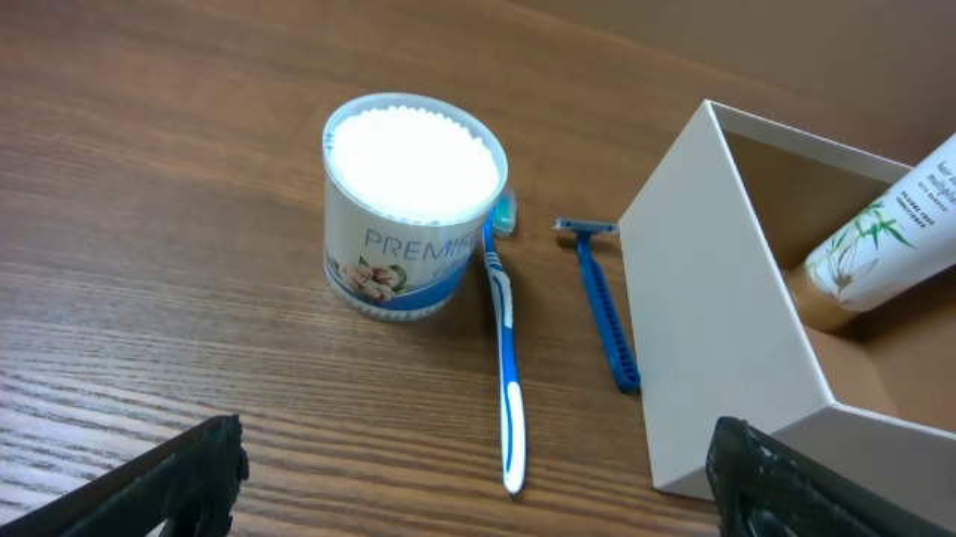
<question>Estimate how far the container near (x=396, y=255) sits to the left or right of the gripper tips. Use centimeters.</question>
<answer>3.5 centimeters to the left</answer>
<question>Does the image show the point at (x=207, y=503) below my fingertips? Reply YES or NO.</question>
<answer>YES</answer>
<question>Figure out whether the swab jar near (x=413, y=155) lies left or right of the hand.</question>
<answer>left</answer>
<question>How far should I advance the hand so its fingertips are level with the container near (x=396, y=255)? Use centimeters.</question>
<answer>roughly 11.7 centimeters</answer>
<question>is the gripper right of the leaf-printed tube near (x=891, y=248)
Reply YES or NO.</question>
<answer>NO</answer>
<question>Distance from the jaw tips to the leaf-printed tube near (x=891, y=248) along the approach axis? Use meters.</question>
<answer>roughly 0.184 meters</answer>
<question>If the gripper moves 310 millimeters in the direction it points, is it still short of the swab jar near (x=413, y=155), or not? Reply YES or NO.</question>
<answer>NO</answer>
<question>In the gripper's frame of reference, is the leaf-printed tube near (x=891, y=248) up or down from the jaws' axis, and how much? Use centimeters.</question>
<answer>3.8 centimeters down</answer>
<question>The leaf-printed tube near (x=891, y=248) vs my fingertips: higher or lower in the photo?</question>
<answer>higher</answer>
